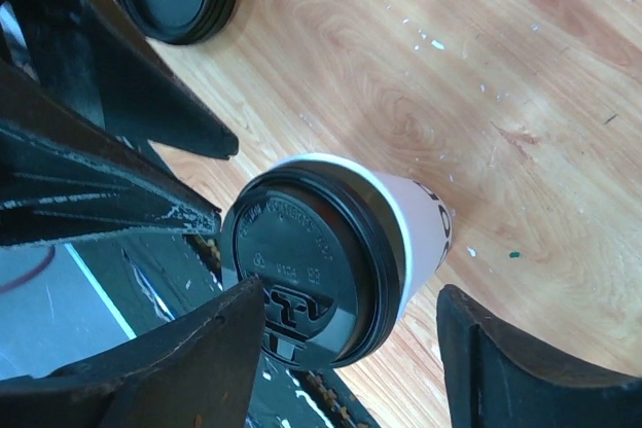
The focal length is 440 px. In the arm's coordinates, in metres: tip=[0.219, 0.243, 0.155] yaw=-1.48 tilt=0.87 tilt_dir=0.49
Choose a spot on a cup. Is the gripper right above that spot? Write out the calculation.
Cup: at (340, 228)
Going straight down, the gripper lands at: (369, 281)
Gap right in the image ≈ -0.010 m
Gap up in the image ≈ 0.020 m
Image right, in the arm's axes = (cos(yaw), sin(yaw)) = (cos(-1.48), sin(-1.48)) = (0.091, -0.996)
Image up, in the arm's axes = (-sin(yaw), cos(yaw)) = (0.996, 0.091)
Move = gap right * image right + gap up * image up = -0.010 * (0.091, -0.996) + 0.020 * (0.996, 0.091) = (0.019, 0.012) m
Goal = tip + move = (0.219, 0.243) + (0.019, 0.012) = (0.238, 0.255) m
Distance to move = sqrt(0.019^2 + 0.012^2) = 0.022 m
Lined up (within 0.02 m)? 0.022 >= 0.02, so no
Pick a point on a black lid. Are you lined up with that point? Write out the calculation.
Black lid: at (179, 18)
Going straight down, the gripper lands at: (369, 281)
Gap right in the image ≈ -0.197 m
Gap up in the image ≈ 0.162 m
Image right, in the arm's axes = (cos(yaw), sin(yaw)) = (cos(-1.48), sin(-1.48)) = (0.091, -0.996)
Image up, in the arm's axes = (-sin(yaw), cos(yaw)) = (0.996, 0.091)
Move = gap right * image right + gap up * image up = -0.197 * (0.091, -0.996) + 0.162 * (0.996, 0.091) = (0.143, 0.211) m
Goal = tip + move = (0.219, 0.243) + (0.143, 0.211) = (0.362, 0.454) m
Distance to move = sqrt(0.143^2 + 0.211^2) = 0.255 m
Lined up (within 0.02 m)? 0.255 >= 0.02, so no
